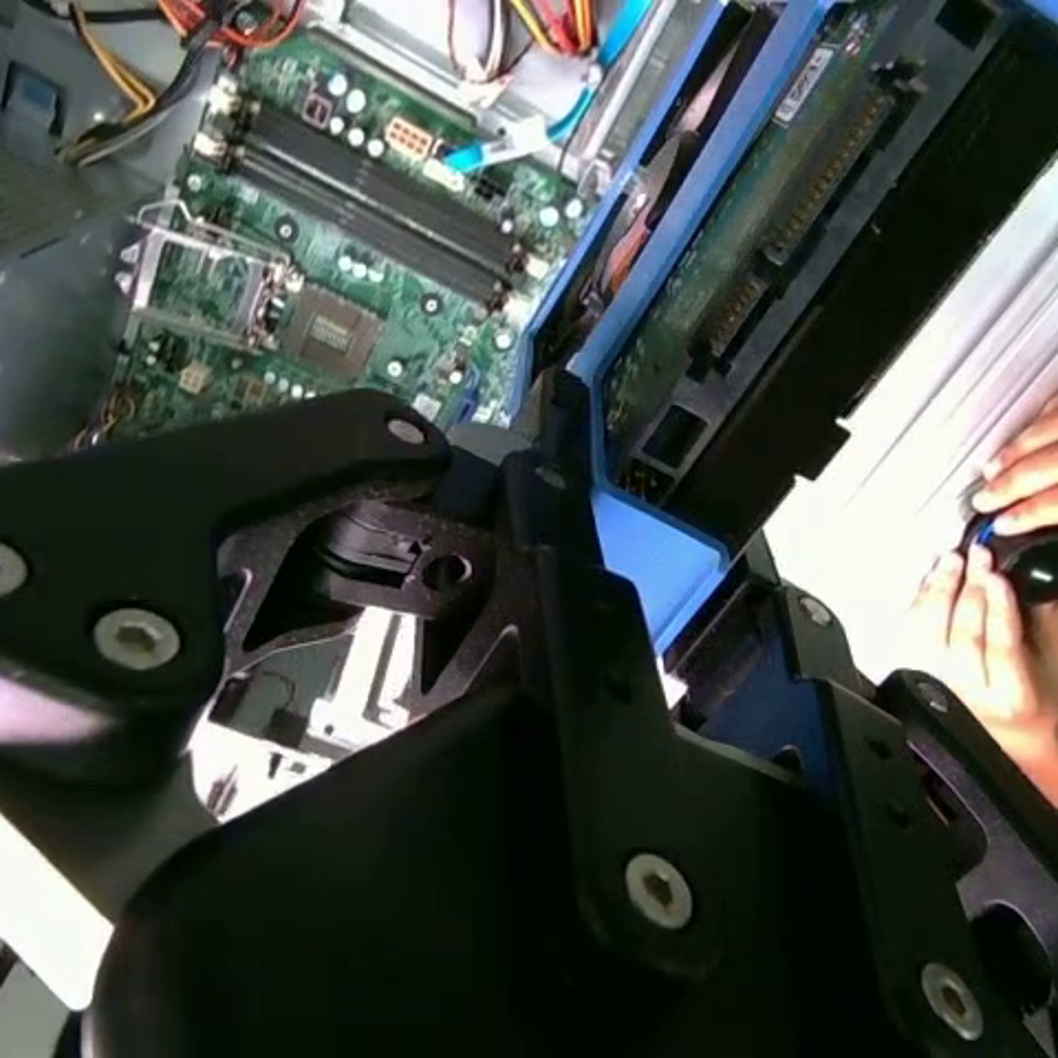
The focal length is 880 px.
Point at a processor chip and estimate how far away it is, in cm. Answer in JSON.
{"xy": [329, 331], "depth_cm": 43.4}
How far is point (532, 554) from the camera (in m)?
0.098
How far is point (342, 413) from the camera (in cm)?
10.5
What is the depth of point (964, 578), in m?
0.498
